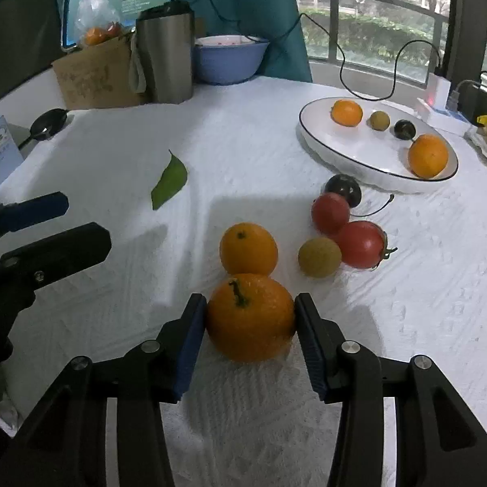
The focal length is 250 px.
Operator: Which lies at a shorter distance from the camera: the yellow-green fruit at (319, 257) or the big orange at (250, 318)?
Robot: the big orange
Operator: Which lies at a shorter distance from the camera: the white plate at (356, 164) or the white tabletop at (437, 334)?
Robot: the white tabletop
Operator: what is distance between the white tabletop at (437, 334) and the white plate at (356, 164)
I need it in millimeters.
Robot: approximately 134 millimeters
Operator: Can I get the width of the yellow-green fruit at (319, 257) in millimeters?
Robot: approximately 25 millimeters
